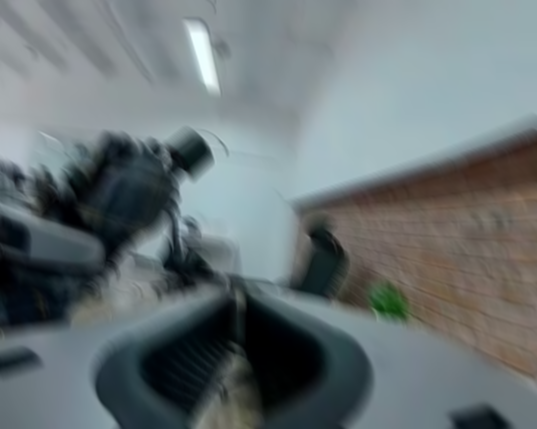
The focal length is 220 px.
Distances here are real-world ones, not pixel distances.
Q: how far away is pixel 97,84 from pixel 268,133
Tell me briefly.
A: About 4.13 m, straight-line.
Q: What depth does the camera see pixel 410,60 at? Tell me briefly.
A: About 0.90 m from the camera.
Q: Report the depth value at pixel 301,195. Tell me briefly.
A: Pixel 301,195 sits about 3.10 m away.
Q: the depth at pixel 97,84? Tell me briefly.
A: Maybe 3.58 m.
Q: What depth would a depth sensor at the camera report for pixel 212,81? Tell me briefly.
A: 2.85 m.
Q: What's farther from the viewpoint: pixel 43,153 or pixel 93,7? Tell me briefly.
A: Pixel 43,153, it's more distant.
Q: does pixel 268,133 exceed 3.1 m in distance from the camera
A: yes
